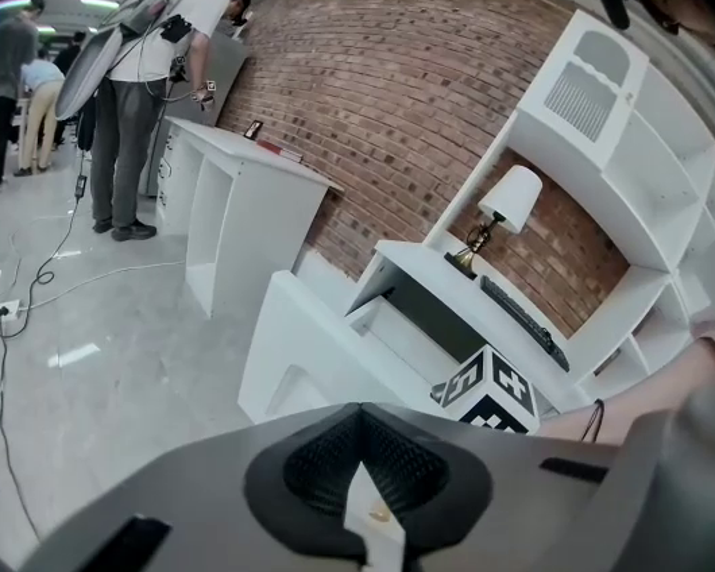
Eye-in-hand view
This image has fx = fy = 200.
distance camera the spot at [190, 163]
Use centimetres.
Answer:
Roughly 96.7 cm.
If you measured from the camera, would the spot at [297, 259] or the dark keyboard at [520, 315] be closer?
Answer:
The dark keyboard at [520, 315] is nearer the lens.
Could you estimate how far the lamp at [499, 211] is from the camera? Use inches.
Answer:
19.9 in.
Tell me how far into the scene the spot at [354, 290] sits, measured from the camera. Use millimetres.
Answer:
Depth: 355 mm.
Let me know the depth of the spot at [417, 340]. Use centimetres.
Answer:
Maybe 41.2 cm.
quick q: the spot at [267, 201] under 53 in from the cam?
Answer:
Yes
